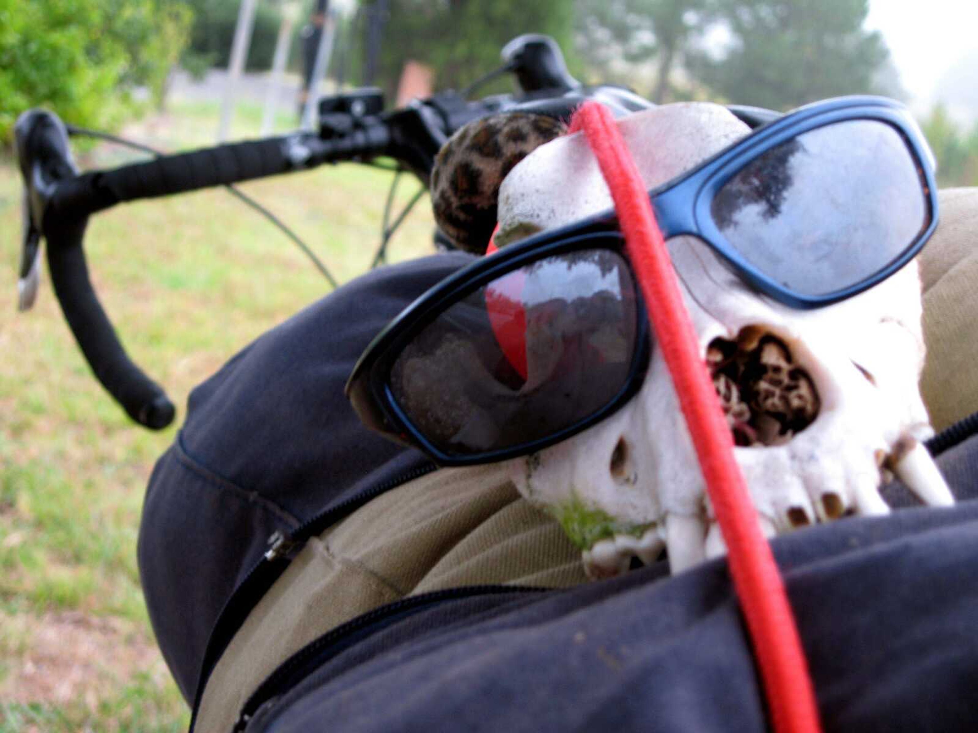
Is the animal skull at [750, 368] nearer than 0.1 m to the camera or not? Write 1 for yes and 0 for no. 0
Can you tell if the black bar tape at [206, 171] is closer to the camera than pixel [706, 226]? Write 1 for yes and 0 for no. 0
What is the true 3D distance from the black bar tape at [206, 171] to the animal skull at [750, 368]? 0.327 m.
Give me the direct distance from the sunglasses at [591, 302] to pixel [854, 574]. 0.092 m.
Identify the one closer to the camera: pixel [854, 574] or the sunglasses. Pixel [854, 574].
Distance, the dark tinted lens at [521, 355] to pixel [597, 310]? 0.026 m.
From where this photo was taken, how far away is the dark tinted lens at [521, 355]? 0.354 m.
